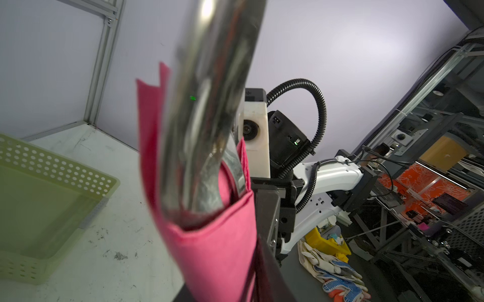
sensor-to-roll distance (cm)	5.1
